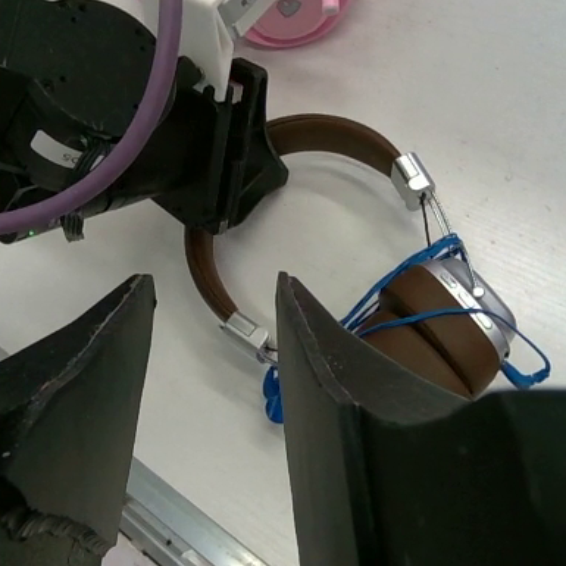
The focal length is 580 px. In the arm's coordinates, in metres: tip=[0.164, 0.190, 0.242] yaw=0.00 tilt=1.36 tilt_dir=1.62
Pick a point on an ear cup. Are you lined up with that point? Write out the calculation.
Ear cup: pixel (415, 294)
Spot straight below the gripper: (315, 421)
Gap right in the picture ≈ 0.062 m
Gap up in the picture ≈ 0.051 m
Picture right, in the arm's axes = (cos(yaw), sin(yaw)) = (cos(0.00), sin(0.00)) = (1.000, 0.000)
Picture up, in the arm's axes = (-sin(yaw), cos(yaw)) = (0.000, 1.000)
Move = gap right * picture right + gap up * picture up = 0.062 * (1.000, 0.000) + 0.051 * (0.000, 1.000) = (0.062, 0.051) m
New position = tip + move = (0.164, 0.190) + (0.062, 0.051) = (0.226, 0.241) m
Length of the move = sqrt(0.062^2 + 0.051^2) = 0.080 m
Lined up (within 0.02 m)? 0.080 >= 0.02, so no
